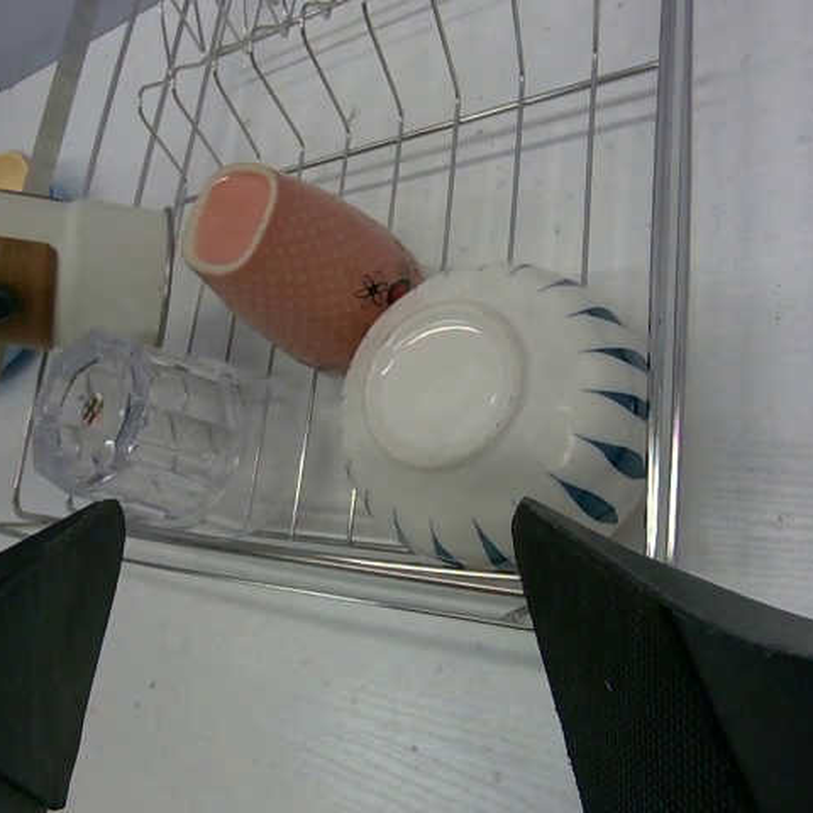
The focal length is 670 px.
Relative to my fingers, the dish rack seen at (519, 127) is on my right.
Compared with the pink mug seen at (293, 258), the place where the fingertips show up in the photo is lower.
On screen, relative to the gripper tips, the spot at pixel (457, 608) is lower.
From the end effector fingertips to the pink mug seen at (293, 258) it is 11.0 centimeters.
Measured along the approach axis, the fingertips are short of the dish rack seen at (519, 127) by 22.0 centimeters.
